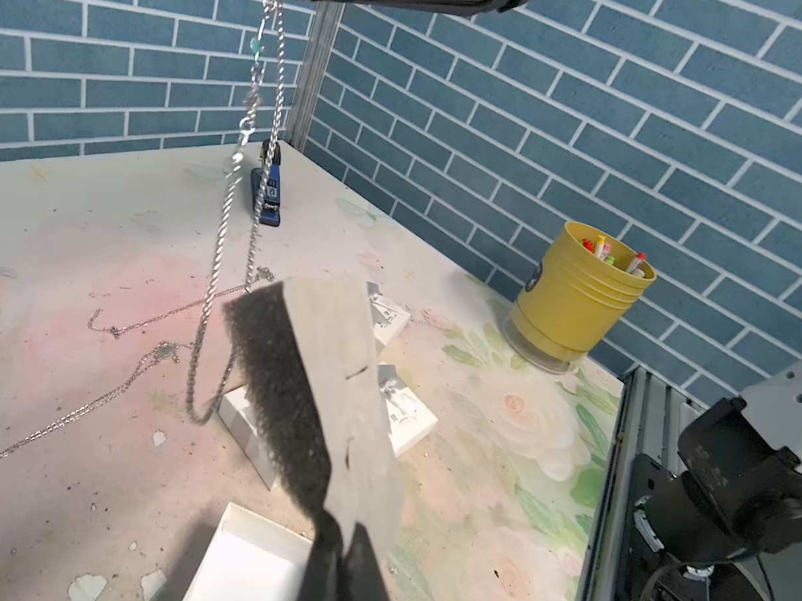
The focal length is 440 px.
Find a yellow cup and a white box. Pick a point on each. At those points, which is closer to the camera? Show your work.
Yellow cup: at (576, 295), depth ≈ 52.4 cm
White box: at (243, 592), depth ≈ 27.4 cm
Comparison: 27.4 < 52.4
Closer to the camera: white box
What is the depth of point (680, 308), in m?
0.629
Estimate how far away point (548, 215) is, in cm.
69.3
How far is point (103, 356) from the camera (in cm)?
36.4
